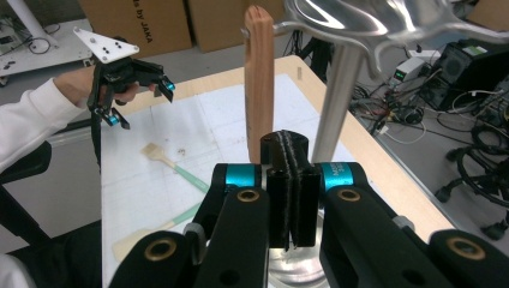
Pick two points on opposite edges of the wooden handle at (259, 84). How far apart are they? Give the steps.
True size ~ 1.6 cm
Endpoints: (245, 84), (273, 84)
Size in the image = 273 - 245 = 28 px
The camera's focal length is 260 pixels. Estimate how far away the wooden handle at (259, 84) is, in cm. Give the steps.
Distance from the camera = focal length * true size / size in the image = 260 * 1.6 / 28 = 14.9 cm
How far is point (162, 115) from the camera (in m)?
0.65
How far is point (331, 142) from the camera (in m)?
0.22
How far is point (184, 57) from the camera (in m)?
1.94
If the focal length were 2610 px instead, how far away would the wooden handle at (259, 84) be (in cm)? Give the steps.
Distance from the camera = focal length * true size / size in the image = 2610 * 1.6 / 28 = 149.1 cm
